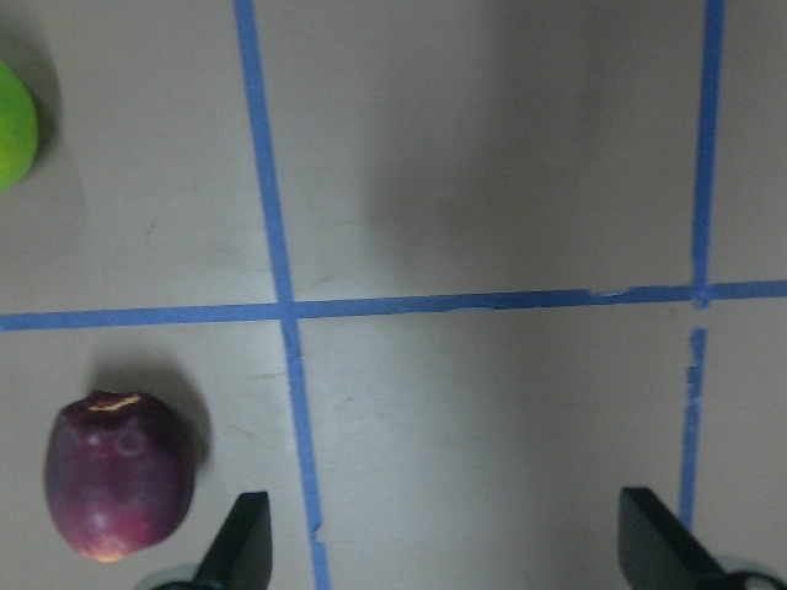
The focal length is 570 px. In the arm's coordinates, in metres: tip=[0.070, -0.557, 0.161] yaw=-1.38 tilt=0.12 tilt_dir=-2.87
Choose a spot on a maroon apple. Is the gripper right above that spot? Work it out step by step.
Maroon apple: at (118, 473)
Spot straight below the gripper: (417, 332)
Error right in the picture ≈ -0.154 m
Error up in the picture ≈ -0.057 m
Picture right, in the arm's axes = (cos(yaw), sin(yaw)) = (cos(-1.38), sin(-1.38)) = (0.190, -0.982)
Picture up, in the arm's axes = (-sin(yaw), cos(yaw)) = (0.982, 0.190)
Move = error right · picture right + error up · picture up = -0.154 · (0.190, -0.982) + (-0.057) · (0.982, 0.190) = (-0.085, 0.140) m
New position = tip + move = (0.070, -0.557) + (-0.085, 0.140) = (-0.015, -0.417) m
Distance to move = √((-0.085)² + 0.140²) = 0.164 m
Lined up (within 0.02 m)? 0.164 ≥ 0.02, so no
